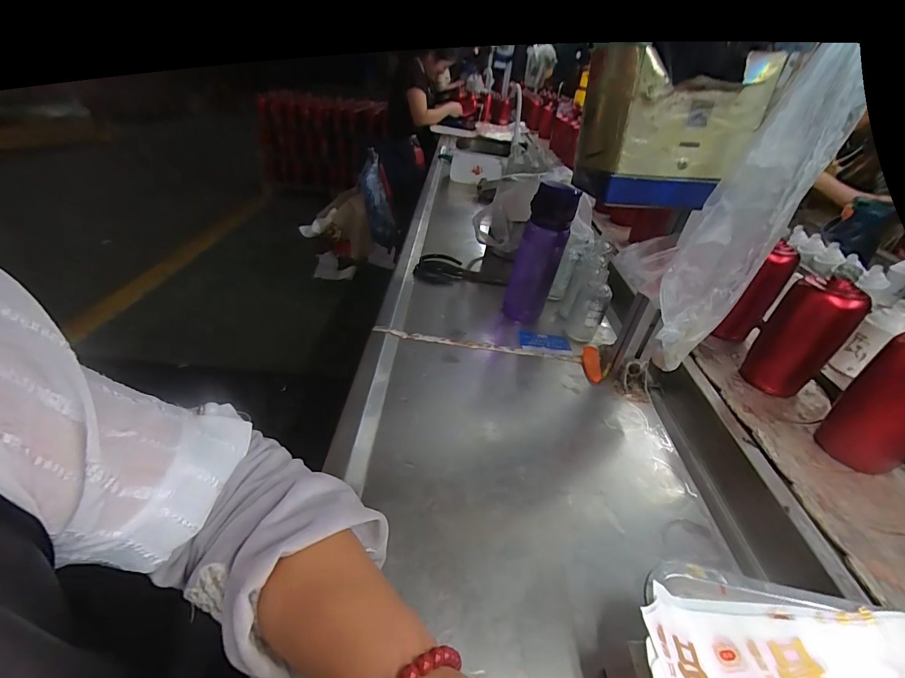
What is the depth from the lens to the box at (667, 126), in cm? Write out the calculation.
Edge pixels: (582, 108), (768, 107)
Real size across the line of sight ~ 19.8 cm
Apparent size = sqrt((768 - 582)**2 + (108 - 107)**2) = 186 px
Focal length ~ 400 px
Distance from the camera = focal length * real size / apparent size = 400 * 19.8 / 186 = 42.6 cm
